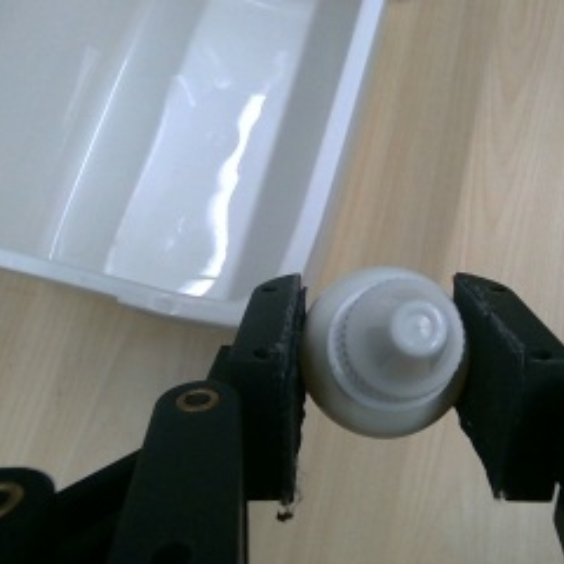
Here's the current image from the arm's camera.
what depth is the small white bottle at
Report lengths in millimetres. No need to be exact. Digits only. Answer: 81
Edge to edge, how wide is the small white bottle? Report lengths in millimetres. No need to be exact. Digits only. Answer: 28
